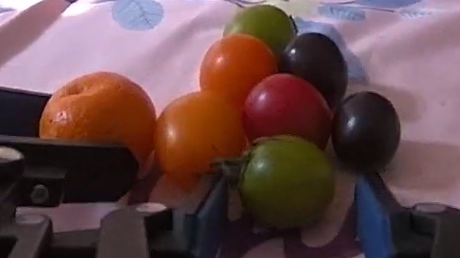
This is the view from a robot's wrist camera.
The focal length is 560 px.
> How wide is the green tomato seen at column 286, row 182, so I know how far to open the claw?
27 mm
